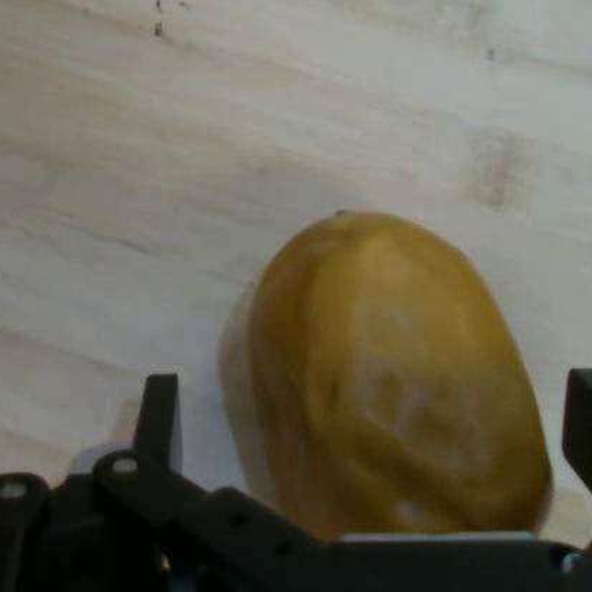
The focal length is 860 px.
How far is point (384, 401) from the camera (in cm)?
16.6
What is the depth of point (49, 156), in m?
0.235
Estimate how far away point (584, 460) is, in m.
0.163
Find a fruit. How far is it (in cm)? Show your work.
Location: (393, 370)
Edge pixels: (256, 422), (517, 349)
Apparent size = √((517 − 256)² + (422 − 349)²) = 271 px
Physical size ≈ 5.8 cm
Distance from the camera = focal length × physical size / apparent size = 860 × 5.8 / 271 = 18.4 cm
